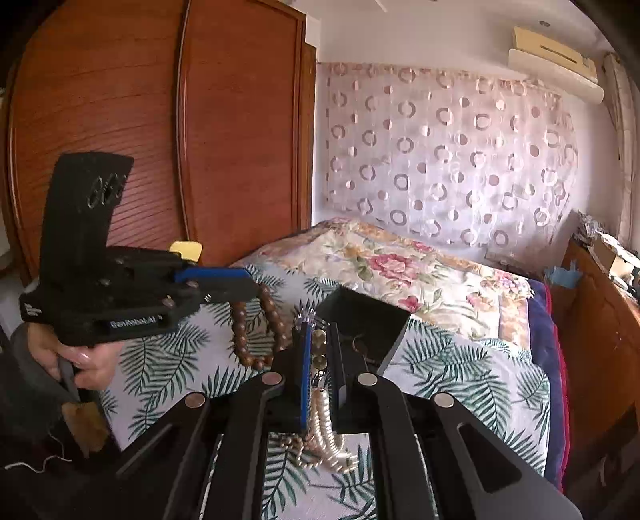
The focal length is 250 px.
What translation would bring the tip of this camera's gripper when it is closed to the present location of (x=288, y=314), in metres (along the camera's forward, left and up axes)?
(0.301, 0.055, -0.042)

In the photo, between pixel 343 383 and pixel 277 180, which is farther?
pixel 277 180

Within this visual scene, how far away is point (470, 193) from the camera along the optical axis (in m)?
1.626

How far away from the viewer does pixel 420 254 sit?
129.0 centimetres

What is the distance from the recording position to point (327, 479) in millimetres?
189

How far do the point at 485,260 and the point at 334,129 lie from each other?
5.837ft

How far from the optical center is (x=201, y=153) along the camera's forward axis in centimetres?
83.7

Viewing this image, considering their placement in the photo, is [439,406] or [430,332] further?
[430,332]

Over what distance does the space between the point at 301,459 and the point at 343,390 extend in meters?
0.216

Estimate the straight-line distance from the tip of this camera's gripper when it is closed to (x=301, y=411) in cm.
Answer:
6.0

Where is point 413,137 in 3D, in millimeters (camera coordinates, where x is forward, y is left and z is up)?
(1691, -772, 1079)

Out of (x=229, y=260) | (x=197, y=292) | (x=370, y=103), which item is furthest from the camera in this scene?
(x=370, y=103)

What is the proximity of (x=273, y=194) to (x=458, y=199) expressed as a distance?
144.4cm

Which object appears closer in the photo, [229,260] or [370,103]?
[229,260]

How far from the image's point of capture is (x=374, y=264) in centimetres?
117.3

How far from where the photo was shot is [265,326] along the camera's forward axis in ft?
1.316

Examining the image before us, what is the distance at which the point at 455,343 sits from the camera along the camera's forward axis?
354mm

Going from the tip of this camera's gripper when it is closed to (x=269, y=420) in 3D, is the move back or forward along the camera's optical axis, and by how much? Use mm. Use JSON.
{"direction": "back", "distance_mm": 61}

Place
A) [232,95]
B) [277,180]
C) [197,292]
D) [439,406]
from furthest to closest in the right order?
[277,180] > [232,95] > [197,292] > [439,406]

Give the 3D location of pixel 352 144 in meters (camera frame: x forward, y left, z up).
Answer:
(2.010, -0.305, 1.128)

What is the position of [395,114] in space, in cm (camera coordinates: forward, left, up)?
(168.0, -63.5, 129.0)

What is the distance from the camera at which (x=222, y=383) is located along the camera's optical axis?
0.297 m

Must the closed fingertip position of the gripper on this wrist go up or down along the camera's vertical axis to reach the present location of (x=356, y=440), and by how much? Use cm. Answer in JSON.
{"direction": "down", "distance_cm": 15.9}

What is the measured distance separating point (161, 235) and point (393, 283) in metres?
0.986

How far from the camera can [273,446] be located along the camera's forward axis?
223mm

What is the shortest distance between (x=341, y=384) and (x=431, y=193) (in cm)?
207.7

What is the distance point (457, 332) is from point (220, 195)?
1.101 meters
